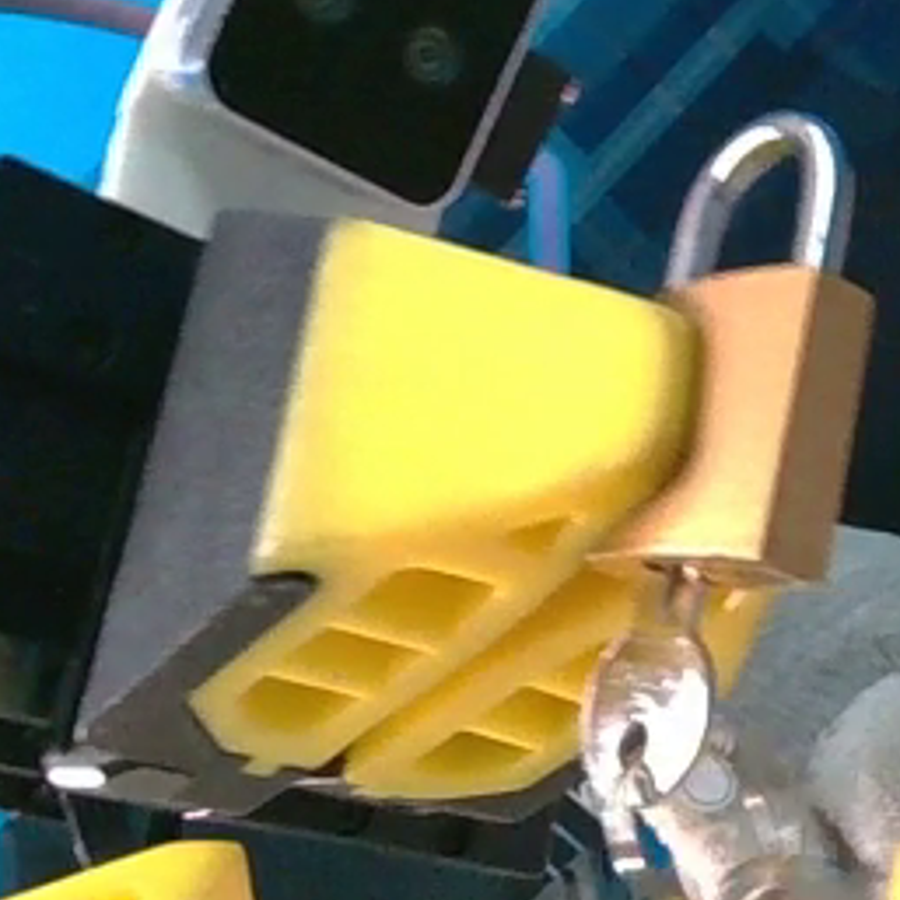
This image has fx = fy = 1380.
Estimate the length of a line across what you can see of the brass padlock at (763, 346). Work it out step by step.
True size ≈ 4.1 cm
Edge pixels: (707, 578), (819, 122)
Apparent size = √((819 - 707)² + (578 - 122)²) = 470 px
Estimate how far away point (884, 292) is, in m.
0.67
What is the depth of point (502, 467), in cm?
11.3
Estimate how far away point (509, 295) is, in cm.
11.8
